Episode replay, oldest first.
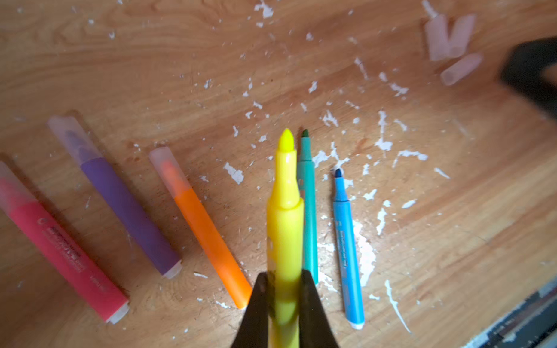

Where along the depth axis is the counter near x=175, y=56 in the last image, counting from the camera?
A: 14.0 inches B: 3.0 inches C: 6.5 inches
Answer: C: 6.5 inches
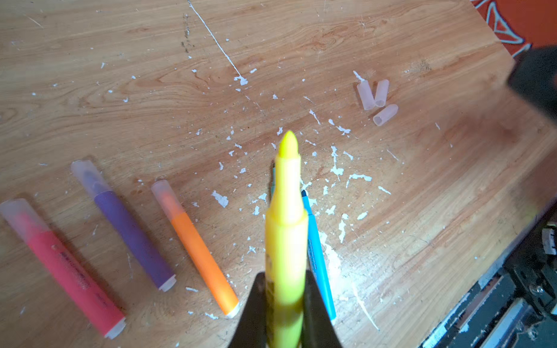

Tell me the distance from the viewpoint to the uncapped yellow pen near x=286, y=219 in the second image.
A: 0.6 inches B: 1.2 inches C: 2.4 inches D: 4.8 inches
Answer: C: 2.4 inches
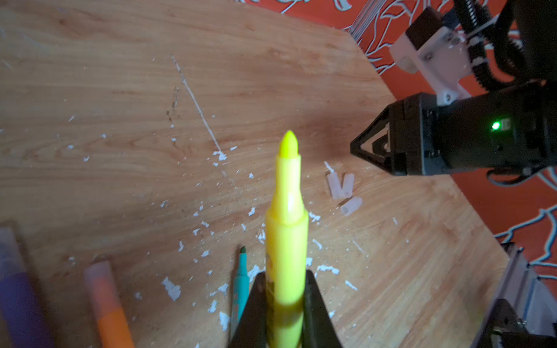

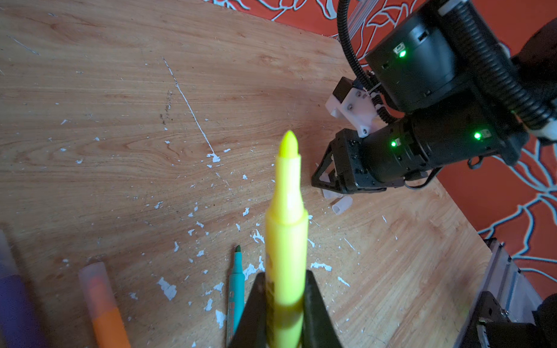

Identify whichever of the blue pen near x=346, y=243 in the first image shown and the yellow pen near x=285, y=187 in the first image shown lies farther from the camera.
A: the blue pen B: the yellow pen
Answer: A: the blue pen
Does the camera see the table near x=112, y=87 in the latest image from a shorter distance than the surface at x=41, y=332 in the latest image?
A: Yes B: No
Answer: B: No
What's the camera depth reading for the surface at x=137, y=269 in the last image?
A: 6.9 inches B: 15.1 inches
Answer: A: 6.9 inches
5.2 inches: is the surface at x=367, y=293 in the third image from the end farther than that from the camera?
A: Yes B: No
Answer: A: Yes
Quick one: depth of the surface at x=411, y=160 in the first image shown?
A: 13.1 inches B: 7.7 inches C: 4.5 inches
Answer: B: 7.7 inches
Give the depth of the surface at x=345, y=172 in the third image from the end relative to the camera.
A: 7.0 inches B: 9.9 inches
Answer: B: 9.9 inches
